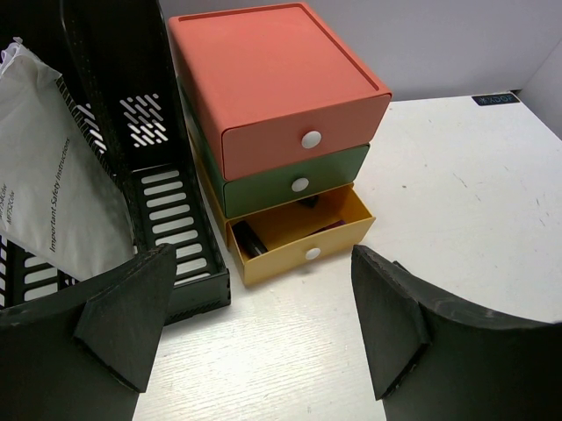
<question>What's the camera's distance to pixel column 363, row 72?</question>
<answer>37 centimeters</answer>
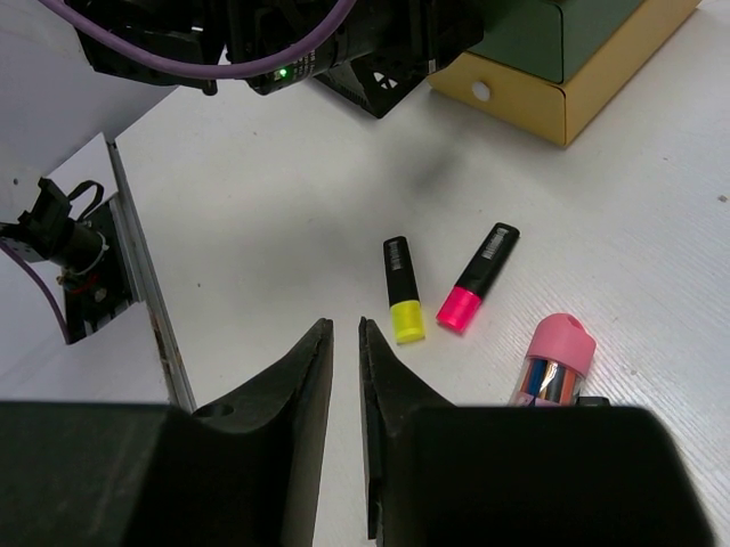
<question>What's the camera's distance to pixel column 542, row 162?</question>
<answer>42 centimeters</answer>
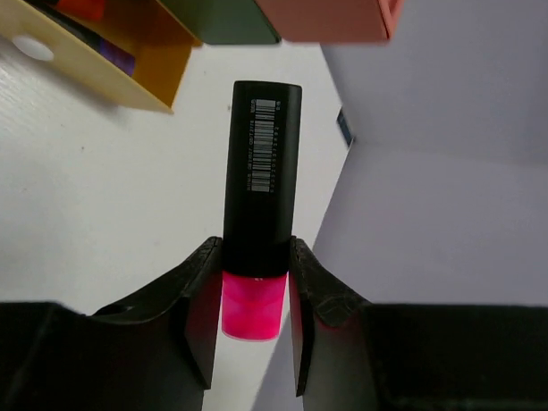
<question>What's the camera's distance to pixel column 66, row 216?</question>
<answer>29 centimeters</answer>
